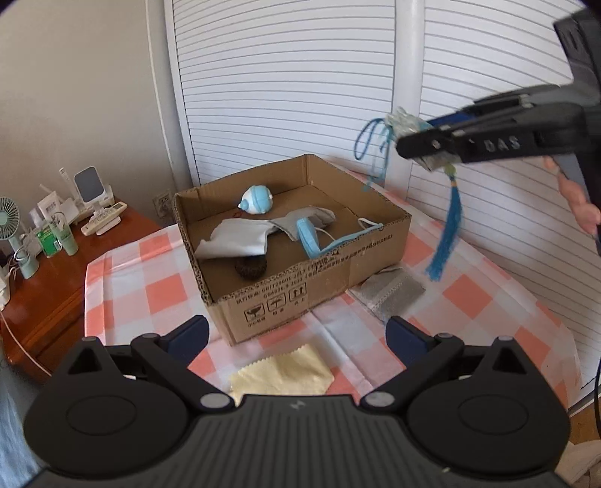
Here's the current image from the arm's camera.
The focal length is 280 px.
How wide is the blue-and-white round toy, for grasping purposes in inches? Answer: The blue-and-white round toy: about 1.8 inches.
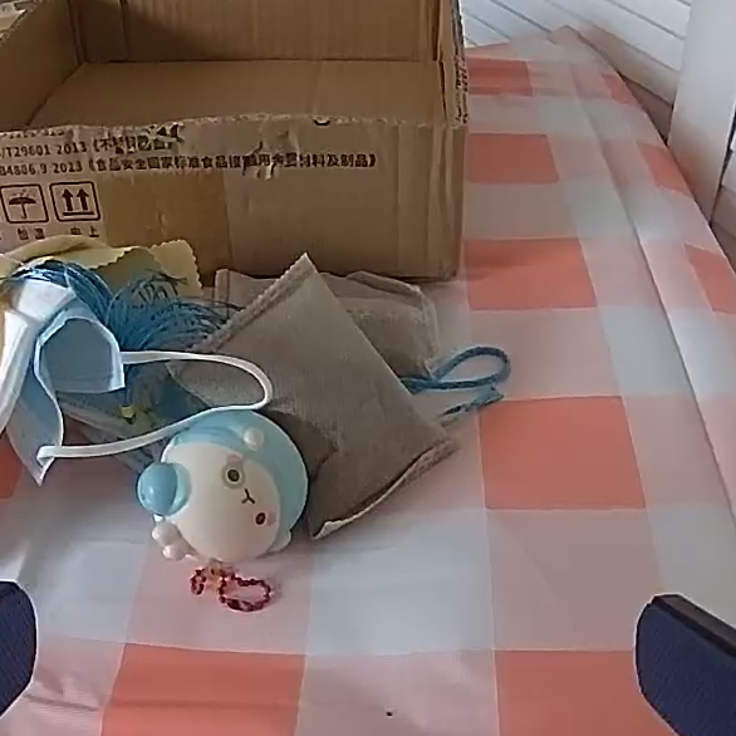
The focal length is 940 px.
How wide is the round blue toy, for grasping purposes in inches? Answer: The round blue toy: about 1.8 inches.
